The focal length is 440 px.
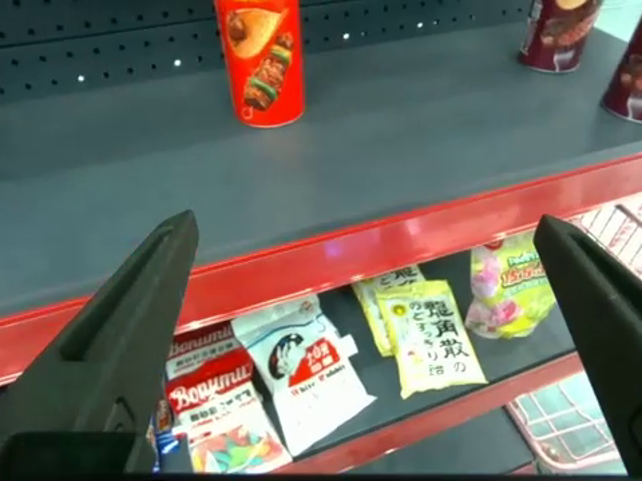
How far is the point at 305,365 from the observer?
64.2 cm

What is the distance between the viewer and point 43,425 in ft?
0.224

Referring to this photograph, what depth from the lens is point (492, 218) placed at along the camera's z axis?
0.340m

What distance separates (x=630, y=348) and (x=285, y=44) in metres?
0.344

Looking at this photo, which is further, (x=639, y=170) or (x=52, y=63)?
(x=52, y=63)

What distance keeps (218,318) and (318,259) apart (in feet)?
0.258

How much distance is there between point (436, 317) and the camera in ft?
2.338

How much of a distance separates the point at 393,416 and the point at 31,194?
519 millimetres

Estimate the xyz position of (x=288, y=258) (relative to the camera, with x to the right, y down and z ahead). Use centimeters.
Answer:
(-2.2, 1.2, 30.1)

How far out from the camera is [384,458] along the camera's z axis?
0.948m

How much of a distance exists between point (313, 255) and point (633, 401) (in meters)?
0.232

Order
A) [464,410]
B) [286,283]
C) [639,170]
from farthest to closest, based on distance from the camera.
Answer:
[464,410], [639,170], [286,283]

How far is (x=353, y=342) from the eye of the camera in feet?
2.253

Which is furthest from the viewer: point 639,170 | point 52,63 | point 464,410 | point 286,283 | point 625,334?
point 464,410

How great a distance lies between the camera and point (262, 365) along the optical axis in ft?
2.104

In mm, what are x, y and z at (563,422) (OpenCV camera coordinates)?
(587, 441, 1032)

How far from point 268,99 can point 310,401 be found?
42.3 cm

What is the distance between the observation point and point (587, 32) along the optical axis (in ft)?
1.479

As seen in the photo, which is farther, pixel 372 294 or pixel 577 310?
pixel 372 294

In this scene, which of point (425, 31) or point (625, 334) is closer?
point (625, 334)

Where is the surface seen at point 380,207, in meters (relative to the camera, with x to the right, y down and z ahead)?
(0.043, -0.023, 0.318)

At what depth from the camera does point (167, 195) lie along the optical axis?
13.52 inches

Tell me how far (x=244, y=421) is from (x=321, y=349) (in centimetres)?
14.6
